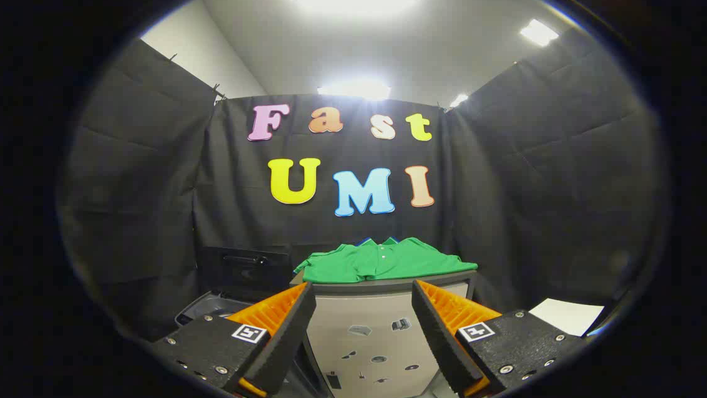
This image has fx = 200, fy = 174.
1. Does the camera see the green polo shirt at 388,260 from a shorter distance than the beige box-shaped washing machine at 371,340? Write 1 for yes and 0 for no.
0
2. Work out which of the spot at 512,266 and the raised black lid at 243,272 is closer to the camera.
raised black lid at 243,272
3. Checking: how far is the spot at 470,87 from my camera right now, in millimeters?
2318
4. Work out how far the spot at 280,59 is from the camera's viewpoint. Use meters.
1.944
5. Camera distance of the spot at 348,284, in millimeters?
359
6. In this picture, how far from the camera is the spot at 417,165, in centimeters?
124.6
